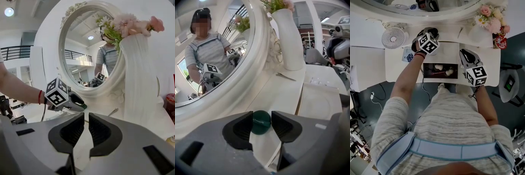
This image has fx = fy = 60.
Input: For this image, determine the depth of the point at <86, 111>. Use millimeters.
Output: 284 millimeters
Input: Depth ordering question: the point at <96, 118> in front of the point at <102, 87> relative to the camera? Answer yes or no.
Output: yes
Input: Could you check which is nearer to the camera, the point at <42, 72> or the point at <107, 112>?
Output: the point at <107, 112>
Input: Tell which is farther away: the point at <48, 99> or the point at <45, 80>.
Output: the point at <45, 80>
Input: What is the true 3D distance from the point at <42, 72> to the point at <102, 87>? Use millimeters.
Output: 1216 millimeters
